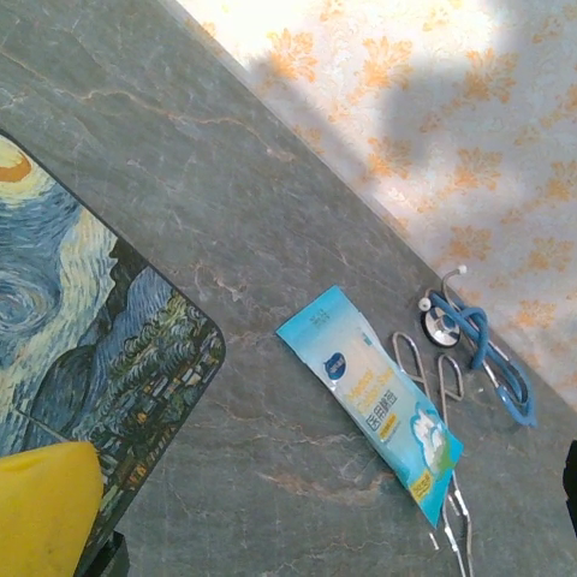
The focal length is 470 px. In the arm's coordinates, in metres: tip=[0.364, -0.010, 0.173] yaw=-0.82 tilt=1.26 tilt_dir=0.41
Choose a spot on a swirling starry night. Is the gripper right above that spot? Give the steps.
Swirling starry night: pixel (53, 325)
Spot straight below the gripper: (46, 558)
Gap right in the picture ≈ -0.042 m
Gap up in the picture ≈ 0.054 m
Picture right, in the arm's axes = (cos(yaw), sin(yaw)) = (cos(-0.82), sin(-0.82)) = (0.682, -0.731)
Picture up, in the arm's axes = (-sin(yaw), cos(yaw)) = (0.731, 0.682)
Move = gap right × picture right + gap up × picture up = -0.042 × (0.682, -0.731) + 0.054 × (0.731, 0.682) = (0.011, 0.068) m
Goal = tip + move = (0.364, -0.010) + (0.011, 0.068) = (0.375, 0.058) m
Length of the move = √(0.011² + 0.068²) = 0.069 m
Lined up (within 0.02 m)? 0.069 ≥ 0.02, so no
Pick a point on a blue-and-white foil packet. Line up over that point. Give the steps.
Blue-and-white foil packet: pixel (368, 409)
Spot straight below the gripper: (46, 558)
Gap right in the picture ≈ 0.176 m
Gap up in the picture ≈ 0.109 m
Picture right, in the arm's axes = (cos(yaw), sin(yaw)) = (cos(-0.82), sin(-0.82)) = (0.682, -0.731)
Picture up, in the arm's axes = (-sin(yaw), cos(yaw)) = (0.731, 0.682)
Move = gap right × picture right + gap up × picture up = 0.176 × (0.682, -0.731) + 0.109 × (0.731, 0.682) = (0.200, -0.054) m
Goal = tip + move = (0.364, -0.010) + (0.200, -0.054) = (0.564, -0.064) m
Length of the move = √(0.200² + (-0.054)²) = 0.207 m
Lined up already (within 0.02 m)? 0.207 ≥ 0.02, so no
